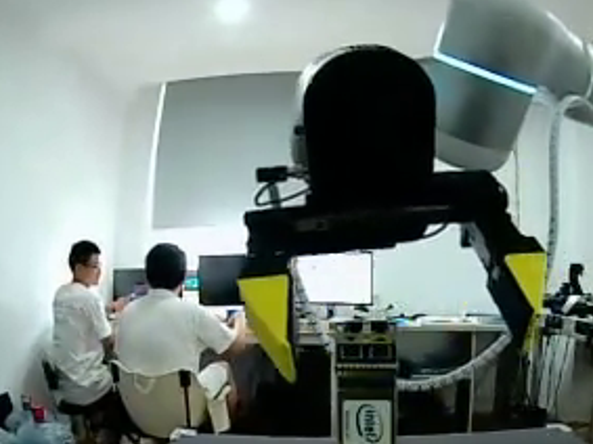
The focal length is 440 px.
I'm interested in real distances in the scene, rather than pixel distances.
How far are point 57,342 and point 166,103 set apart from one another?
205.3 cm

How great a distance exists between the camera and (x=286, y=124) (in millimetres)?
3218

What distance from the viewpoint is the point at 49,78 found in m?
2.476

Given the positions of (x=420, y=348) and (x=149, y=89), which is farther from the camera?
(x=149, y=89)

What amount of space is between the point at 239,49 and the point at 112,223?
5.224 ft

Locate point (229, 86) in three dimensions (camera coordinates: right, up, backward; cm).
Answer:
(-54.0, 107.2, -333.5)

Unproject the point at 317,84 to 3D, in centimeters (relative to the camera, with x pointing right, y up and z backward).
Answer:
(0.9, 7.1, -22.1)

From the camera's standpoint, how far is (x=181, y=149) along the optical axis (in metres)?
3.318

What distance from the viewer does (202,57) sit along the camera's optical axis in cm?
308.1

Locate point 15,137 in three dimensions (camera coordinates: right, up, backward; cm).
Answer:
(-166.5, 60.2, -221.7)

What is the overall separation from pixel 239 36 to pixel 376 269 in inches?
73.25

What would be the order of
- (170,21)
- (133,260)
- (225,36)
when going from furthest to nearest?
(133,260)
(225,36)
(170,21)

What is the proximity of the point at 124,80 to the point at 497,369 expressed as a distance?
3580 millimetres

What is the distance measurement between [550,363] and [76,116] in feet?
11.575

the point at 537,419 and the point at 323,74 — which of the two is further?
the point at 537,419

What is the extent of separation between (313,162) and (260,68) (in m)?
3.252

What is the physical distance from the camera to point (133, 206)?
3.308 m

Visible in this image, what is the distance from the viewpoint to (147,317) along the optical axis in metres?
1.933

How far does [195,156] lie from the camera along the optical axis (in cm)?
329.0

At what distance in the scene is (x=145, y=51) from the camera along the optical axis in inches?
114.44

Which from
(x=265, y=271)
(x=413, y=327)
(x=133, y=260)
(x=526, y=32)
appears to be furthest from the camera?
(x=133, y=260)

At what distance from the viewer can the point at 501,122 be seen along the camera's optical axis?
1.132 feet

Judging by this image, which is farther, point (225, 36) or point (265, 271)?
point (225, 36)
